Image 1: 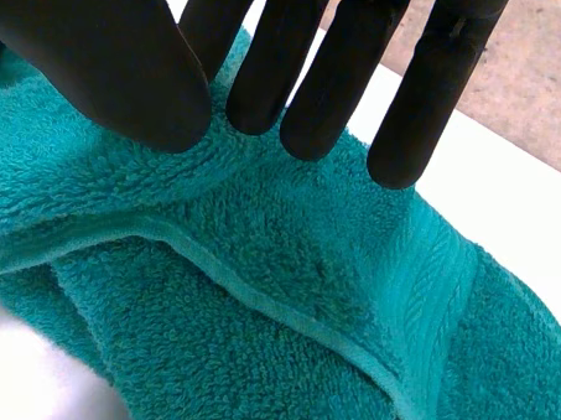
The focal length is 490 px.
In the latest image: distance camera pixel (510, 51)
574 millimetres
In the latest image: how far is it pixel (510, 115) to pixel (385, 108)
196 millimetres
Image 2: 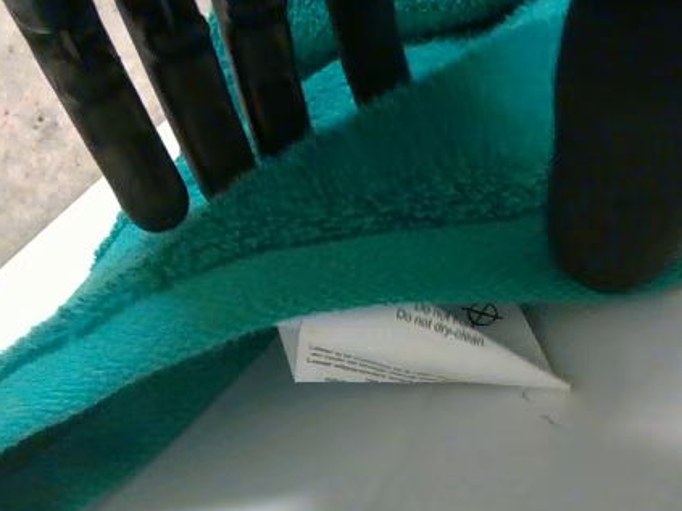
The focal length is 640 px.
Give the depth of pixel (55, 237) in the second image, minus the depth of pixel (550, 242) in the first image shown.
146 millimetres
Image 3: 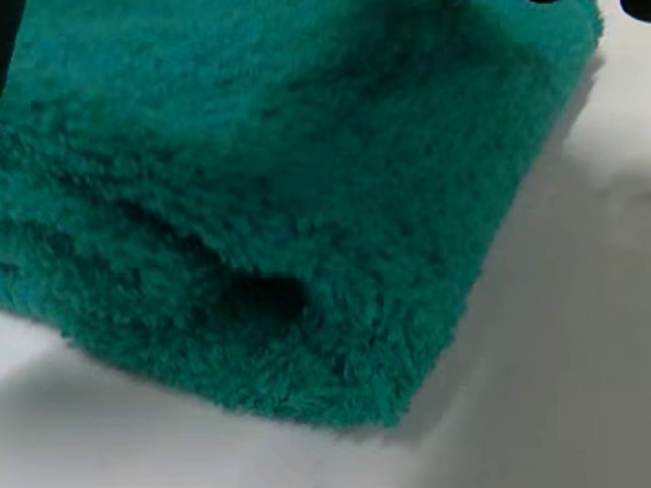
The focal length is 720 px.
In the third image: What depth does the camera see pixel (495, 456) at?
112 millimetres
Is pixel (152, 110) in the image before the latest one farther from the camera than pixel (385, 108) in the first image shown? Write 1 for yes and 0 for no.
1
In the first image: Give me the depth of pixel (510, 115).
600 millimetres
